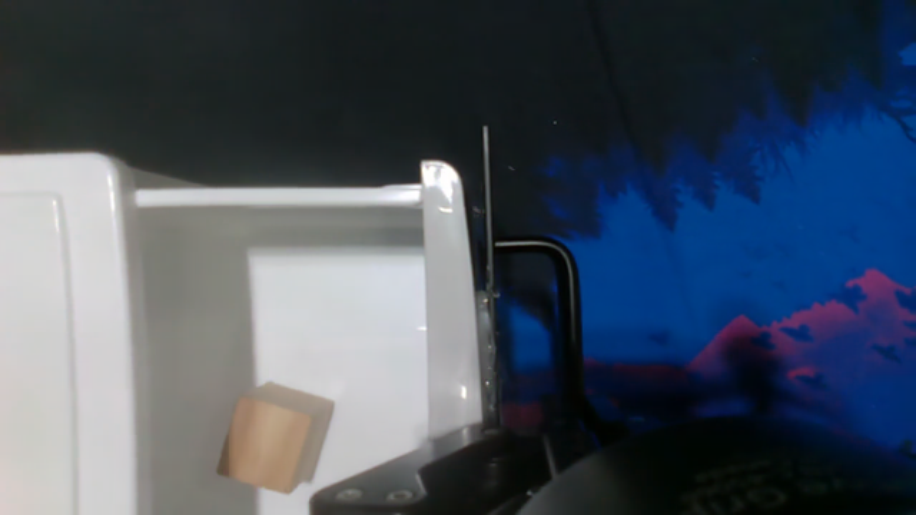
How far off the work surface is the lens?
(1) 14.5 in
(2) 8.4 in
(1)
